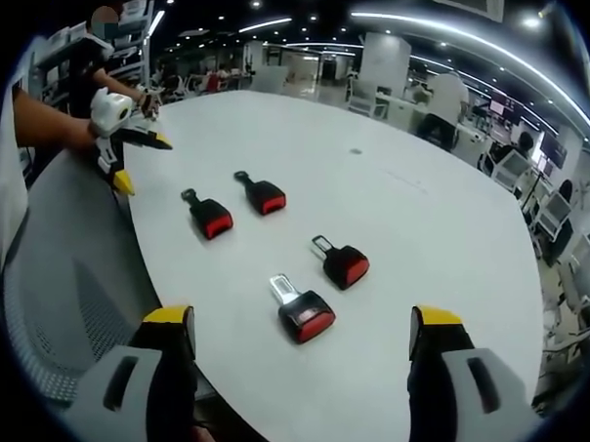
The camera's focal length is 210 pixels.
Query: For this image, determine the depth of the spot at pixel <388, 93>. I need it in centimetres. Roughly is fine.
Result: 362 cm.
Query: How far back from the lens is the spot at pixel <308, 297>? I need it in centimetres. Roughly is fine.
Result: 23 cm.
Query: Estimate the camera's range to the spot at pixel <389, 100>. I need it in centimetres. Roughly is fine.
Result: 249 cm.
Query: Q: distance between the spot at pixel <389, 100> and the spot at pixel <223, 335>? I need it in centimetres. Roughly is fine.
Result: 336 cm.
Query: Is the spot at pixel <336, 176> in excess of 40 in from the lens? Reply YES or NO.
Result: NO.
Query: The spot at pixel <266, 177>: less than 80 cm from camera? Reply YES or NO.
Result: YES.
